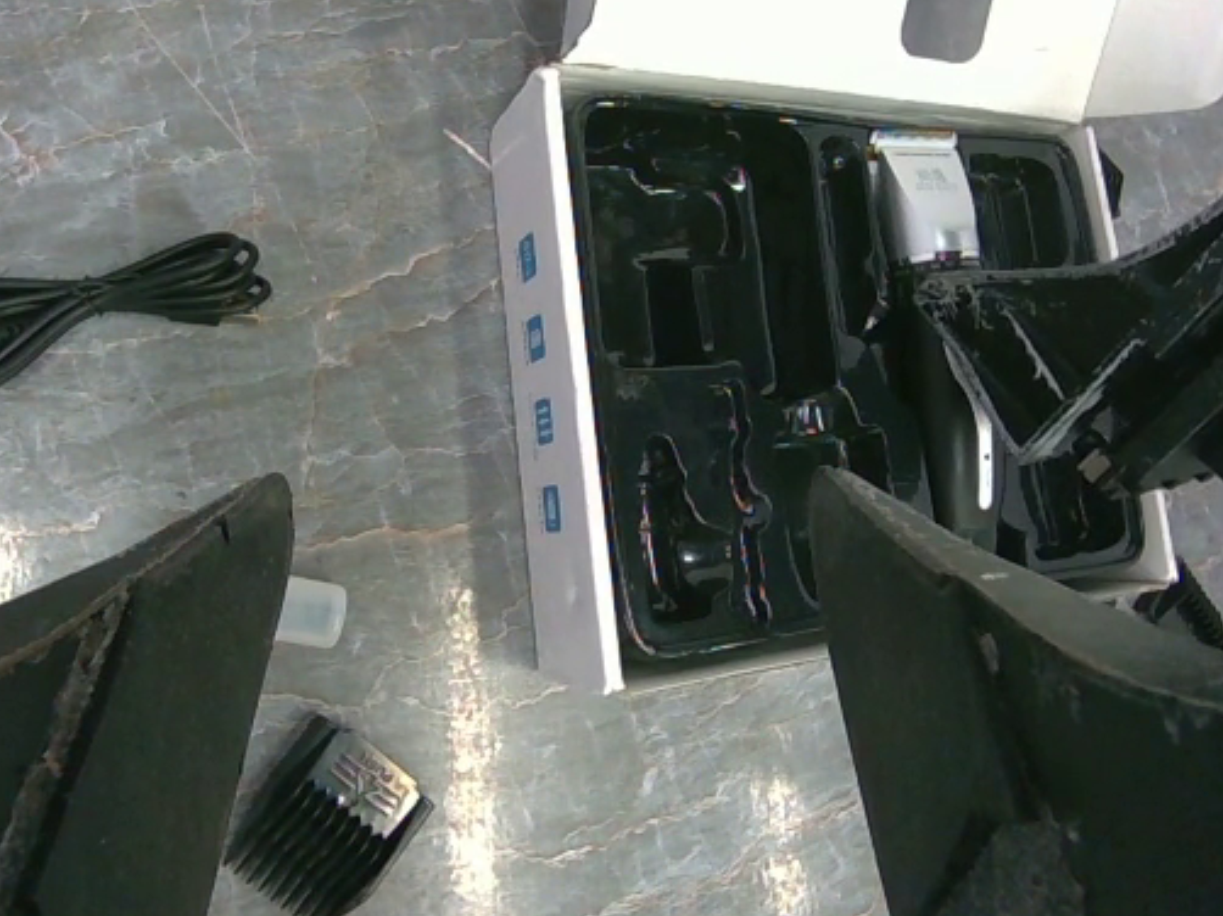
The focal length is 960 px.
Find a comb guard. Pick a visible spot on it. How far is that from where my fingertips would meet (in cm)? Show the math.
Where the fingertips would meet: at (548, 490), depth ≈ 14.9 cm
Comb guard: at (327, 853), depth ≈ 29.7 cm
Ahead = object depth − fingertip depth = 29.7 − 14.9 = 14.8 cm
Right of the fingertips ≈ -7.1 cm
Down from the fingertips ≈ 13.3 cm
Total distance = √(ahead² + right² + down²) = √(14.8² + (-7.1)² + 13.3²) = 21.1 cm
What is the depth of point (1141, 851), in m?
0.065
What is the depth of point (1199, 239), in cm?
25.0
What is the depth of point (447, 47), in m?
0.373
